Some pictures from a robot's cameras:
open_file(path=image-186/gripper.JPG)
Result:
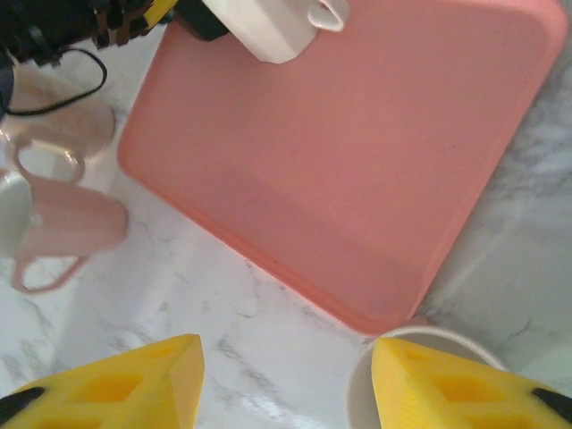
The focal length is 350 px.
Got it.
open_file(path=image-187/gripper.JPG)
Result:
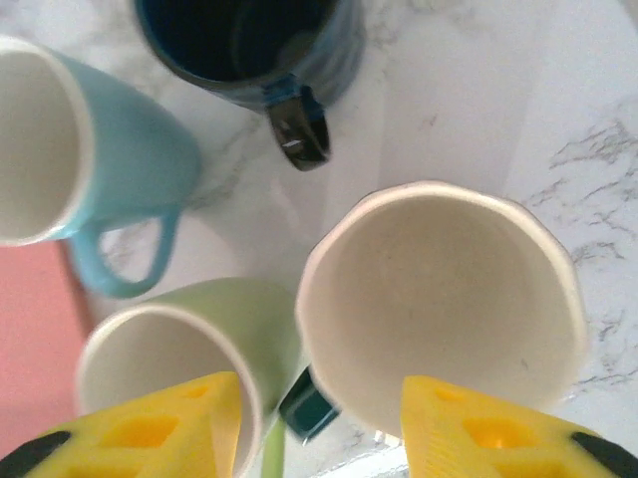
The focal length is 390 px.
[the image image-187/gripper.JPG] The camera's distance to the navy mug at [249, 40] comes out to 229 millimeters.
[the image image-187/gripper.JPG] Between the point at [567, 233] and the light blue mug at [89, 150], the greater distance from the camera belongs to the point at [567, 233].
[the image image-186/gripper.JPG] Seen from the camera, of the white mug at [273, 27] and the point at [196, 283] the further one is the point at [196, 283].
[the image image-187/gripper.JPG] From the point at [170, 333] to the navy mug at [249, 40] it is 172 millimeters.
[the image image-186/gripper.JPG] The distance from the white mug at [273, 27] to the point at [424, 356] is 298 millimeters.
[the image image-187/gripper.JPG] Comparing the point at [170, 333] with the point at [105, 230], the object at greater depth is the point at [170, 333].
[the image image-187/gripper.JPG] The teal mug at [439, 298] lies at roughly 220 millimeters from the camera.
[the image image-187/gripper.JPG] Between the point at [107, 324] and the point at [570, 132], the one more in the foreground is the point at [107, 324].
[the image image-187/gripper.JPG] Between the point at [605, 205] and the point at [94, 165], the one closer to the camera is the point at [94, 165].
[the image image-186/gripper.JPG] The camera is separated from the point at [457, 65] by 262 millimeters.
